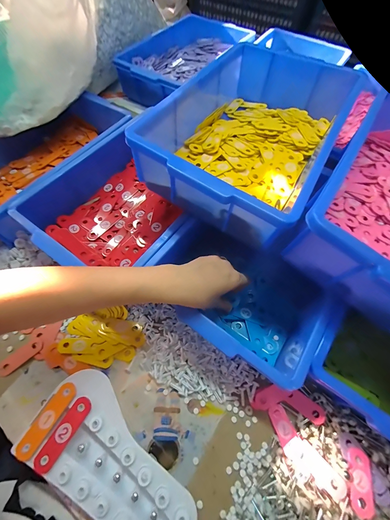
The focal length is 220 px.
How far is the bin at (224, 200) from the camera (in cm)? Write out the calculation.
Edge pixels: (309, 58), (222, 231)
Physical size: about 32.2 cm
Size in the image = sqrt((309 - 222)^2 + (231 - 58)^2) = 194 px
Distance = focal length * physical size / size in the image = 220 * 32.2 / 194 = 36.5 cm
